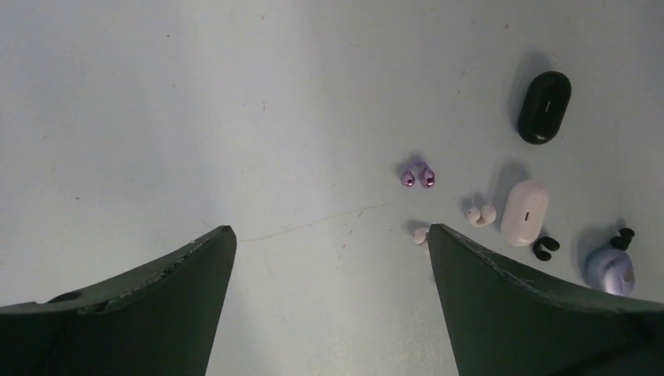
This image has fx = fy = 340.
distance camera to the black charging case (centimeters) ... 30.0
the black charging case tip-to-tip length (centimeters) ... 6.6
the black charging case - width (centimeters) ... 3.6
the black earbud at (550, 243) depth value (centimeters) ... 35.6
